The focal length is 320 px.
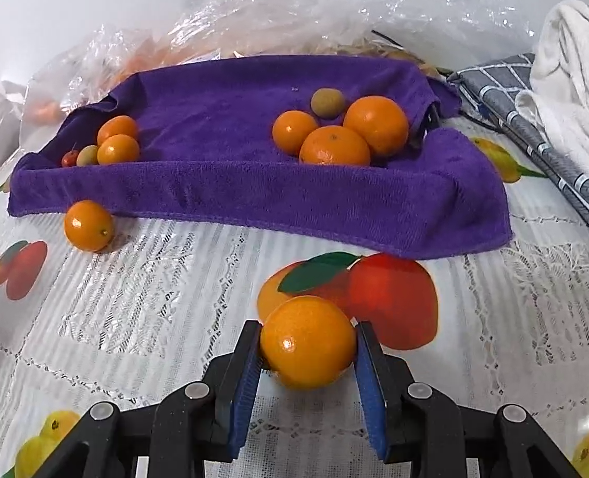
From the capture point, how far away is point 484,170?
145 millimetres

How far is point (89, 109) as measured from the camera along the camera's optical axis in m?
0.26

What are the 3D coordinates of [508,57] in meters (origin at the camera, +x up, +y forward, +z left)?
(0.212, 0.263, -0.241)

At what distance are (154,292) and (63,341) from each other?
0.206 ft

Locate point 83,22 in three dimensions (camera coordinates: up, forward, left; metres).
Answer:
(0.367, 0.360, 0.360)

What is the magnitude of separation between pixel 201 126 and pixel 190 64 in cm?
11.7

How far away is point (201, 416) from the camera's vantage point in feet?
0.23

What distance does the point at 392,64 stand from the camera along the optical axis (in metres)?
0.27

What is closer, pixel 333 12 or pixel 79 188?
pixel 79 188

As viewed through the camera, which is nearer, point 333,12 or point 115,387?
point 115,387

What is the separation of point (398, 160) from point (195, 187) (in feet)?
0.42

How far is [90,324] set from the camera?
14.2cm

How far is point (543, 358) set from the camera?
10.7 cm

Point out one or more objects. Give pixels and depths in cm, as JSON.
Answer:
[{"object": "purple towel", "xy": [249, 186], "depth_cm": 16.2}, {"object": "fruit-print tablecloth", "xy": [145, 311], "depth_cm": 14.6}, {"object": "small greenish fruit", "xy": [328, 103], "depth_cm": 23.8}]

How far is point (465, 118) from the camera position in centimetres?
26.1

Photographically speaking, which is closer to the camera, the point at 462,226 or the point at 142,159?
the point at 462,226

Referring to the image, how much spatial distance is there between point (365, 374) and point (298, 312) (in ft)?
0.10

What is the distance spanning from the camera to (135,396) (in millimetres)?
116
